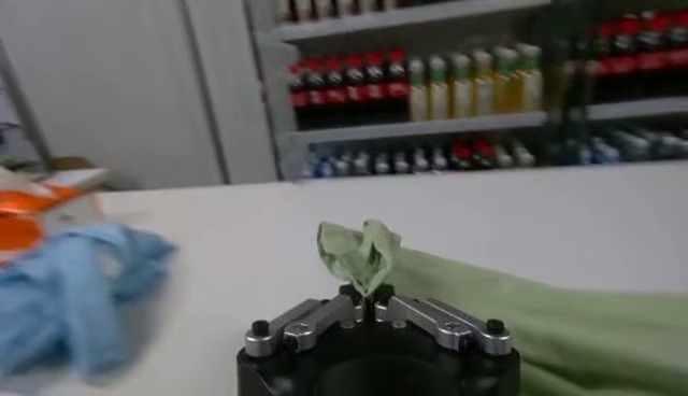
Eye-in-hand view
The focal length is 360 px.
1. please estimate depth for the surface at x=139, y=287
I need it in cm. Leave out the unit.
38.1
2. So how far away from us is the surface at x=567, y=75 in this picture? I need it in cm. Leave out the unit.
102.9
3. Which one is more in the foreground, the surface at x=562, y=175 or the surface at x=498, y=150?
surface at x=562, y=175
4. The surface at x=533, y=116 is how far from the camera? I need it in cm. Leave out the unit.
115.1
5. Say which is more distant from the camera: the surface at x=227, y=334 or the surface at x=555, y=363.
surface at x=227, y=334
